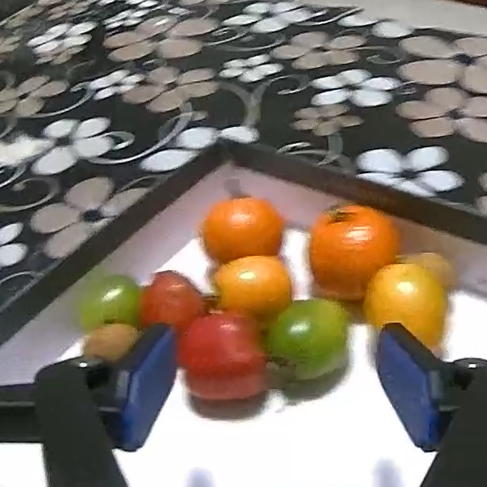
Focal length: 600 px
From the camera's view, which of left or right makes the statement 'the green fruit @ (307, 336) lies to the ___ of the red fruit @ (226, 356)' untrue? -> Left.
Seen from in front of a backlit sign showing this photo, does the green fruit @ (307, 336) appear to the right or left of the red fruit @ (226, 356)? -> Right.
